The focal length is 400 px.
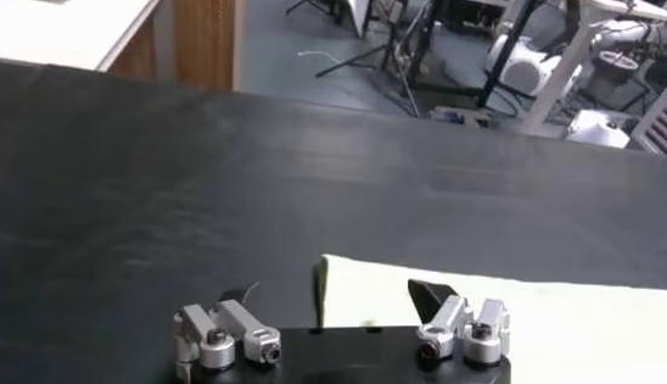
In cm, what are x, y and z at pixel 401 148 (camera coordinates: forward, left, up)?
(38.5, -6.4, 4.2)

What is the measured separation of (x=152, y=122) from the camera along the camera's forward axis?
1.088 ft

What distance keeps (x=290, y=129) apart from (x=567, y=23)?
10.106ft

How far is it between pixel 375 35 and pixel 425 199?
2933 mm

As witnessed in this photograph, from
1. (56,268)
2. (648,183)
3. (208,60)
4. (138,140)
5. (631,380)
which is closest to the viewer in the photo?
(56,268)

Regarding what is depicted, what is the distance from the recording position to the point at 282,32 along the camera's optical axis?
2702 mm

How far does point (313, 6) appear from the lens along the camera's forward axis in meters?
3.239

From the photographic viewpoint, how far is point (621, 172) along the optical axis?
1.457ft

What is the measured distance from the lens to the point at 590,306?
28.3 cm

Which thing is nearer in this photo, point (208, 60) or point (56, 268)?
point (56, 268)

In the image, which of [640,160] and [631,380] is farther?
[640,160]

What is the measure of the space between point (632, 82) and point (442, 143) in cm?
312.9

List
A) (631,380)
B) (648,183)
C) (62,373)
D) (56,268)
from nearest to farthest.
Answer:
(62,373) < (56,268) < (631,380) < (648,183)

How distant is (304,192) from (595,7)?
1430 millimetres

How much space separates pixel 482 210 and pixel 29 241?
324 millimetres

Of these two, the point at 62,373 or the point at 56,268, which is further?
the point at 56,268

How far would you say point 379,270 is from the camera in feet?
0.872

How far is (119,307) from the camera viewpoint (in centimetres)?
20.8

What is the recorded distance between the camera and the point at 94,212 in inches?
9.85

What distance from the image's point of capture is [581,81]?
2942mm

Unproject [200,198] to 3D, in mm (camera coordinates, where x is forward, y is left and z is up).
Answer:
(281, 95, -4)

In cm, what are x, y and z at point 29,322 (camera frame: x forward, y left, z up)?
(19.2, 15.1, -6.5)

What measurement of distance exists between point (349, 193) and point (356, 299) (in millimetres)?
99
